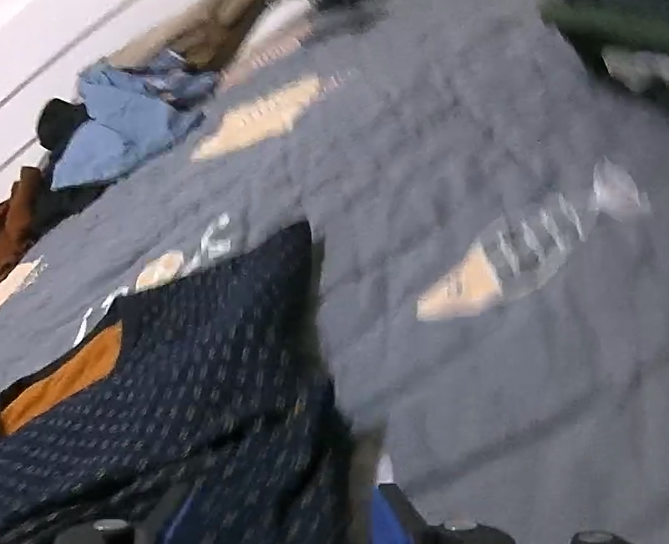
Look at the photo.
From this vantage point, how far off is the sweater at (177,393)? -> The estimated depth of the sweater at (177,393) from the camera is 35 cm.
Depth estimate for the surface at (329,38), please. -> The range from the camera to the surface at (329,38) is 114 cm.
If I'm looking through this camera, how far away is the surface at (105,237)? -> The distance between the camera and the surface at (105,237) comes out to 84 cm.
